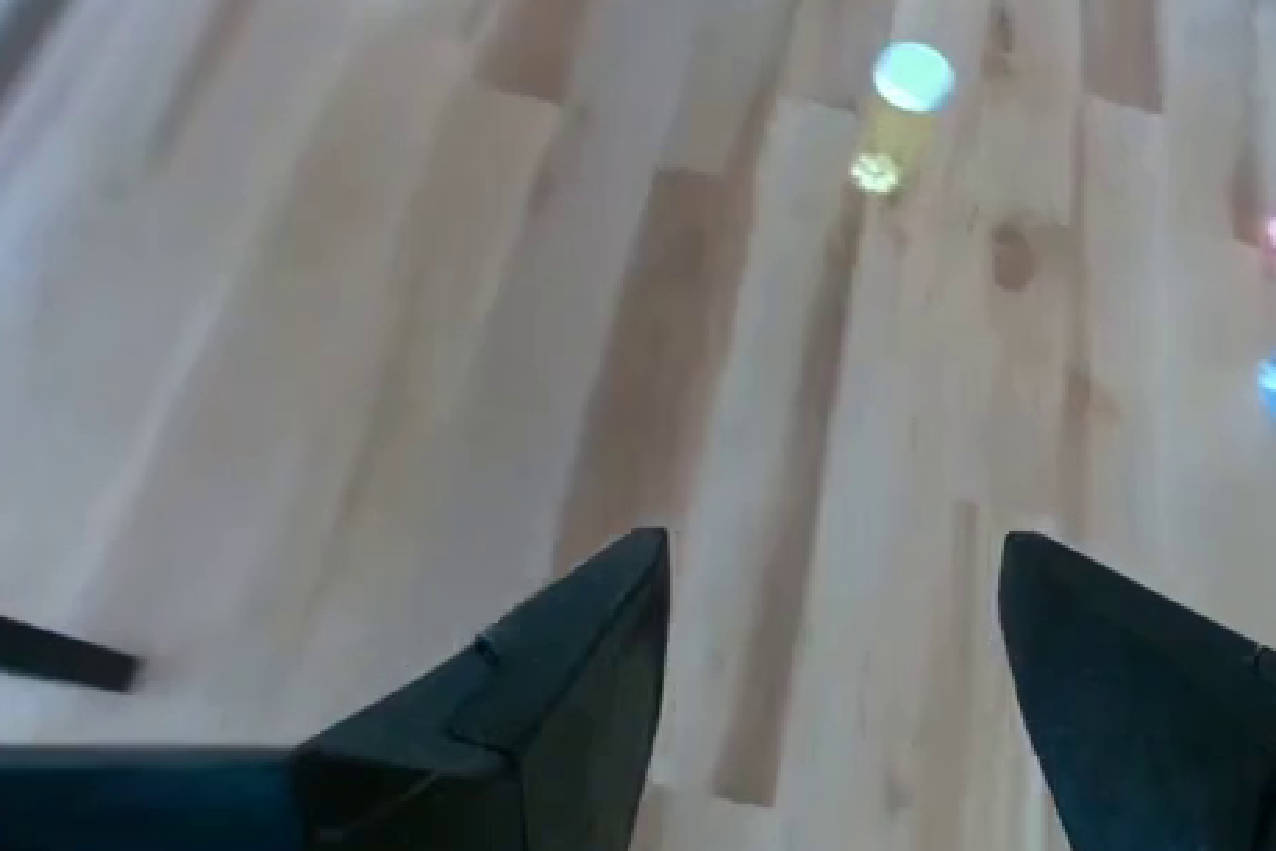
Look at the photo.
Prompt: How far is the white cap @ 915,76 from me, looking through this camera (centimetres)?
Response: 32 centimetres.

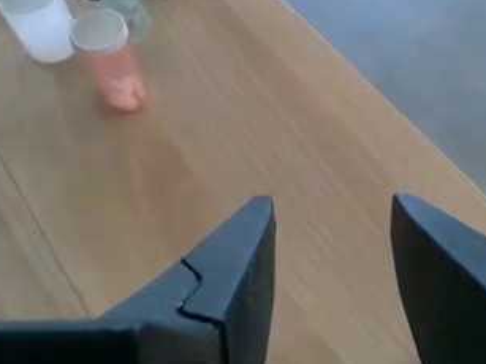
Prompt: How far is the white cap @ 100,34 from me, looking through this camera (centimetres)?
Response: 25 centimetres.

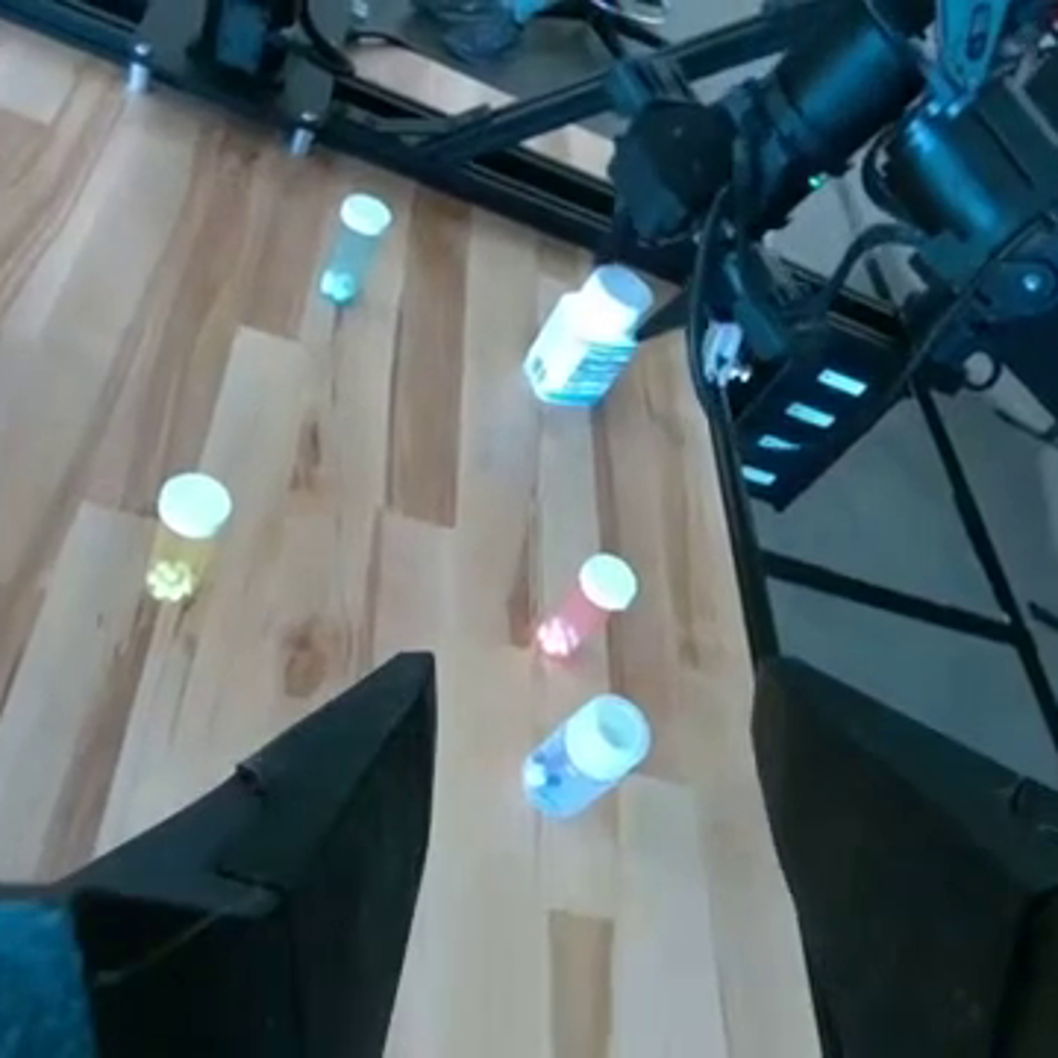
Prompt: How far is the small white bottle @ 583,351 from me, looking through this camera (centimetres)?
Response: 57 centimetres.

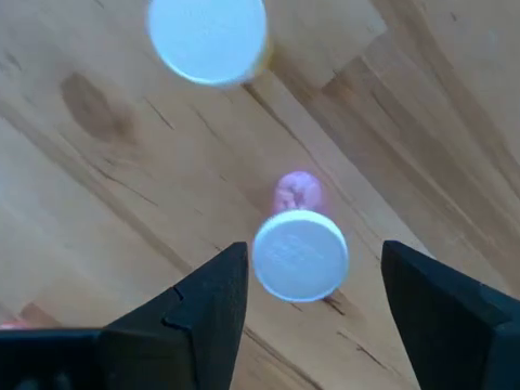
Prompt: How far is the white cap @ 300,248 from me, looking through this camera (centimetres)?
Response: 10 centimetres.

